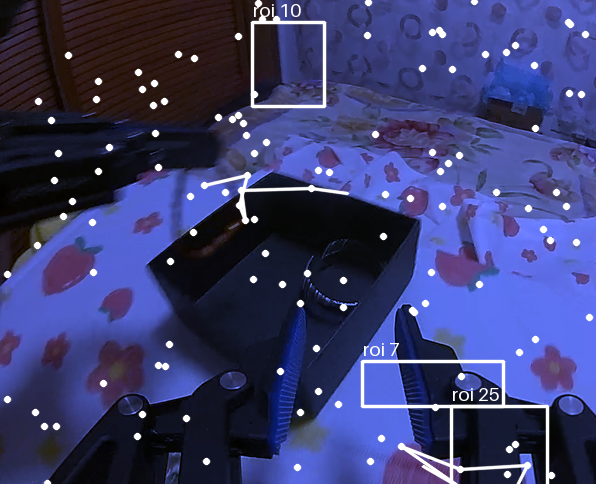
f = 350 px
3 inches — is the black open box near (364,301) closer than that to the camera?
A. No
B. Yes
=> A. No
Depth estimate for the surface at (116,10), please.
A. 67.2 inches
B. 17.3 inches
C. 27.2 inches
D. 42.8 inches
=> C. 27.2 inches
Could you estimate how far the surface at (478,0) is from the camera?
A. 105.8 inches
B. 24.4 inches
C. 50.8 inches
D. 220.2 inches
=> C. 50.8 inches
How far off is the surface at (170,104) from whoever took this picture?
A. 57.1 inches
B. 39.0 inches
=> B. 39.0 inches
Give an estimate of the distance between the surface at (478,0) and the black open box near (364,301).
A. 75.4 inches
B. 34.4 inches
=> A. 75.4 inches
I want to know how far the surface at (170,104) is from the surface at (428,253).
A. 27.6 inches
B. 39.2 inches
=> B. 39.2 inches
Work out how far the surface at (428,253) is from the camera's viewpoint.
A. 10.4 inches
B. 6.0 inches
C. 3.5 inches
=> A. 10.4 inches
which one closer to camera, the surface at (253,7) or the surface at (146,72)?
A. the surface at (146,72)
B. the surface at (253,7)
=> A. the surface at (146,72)
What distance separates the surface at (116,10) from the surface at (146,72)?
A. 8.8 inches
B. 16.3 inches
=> A. 8.8 inches
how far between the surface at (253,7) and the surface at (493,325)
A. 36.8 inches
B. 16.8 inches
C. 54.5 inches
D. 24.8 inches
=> C. 54.5 inches
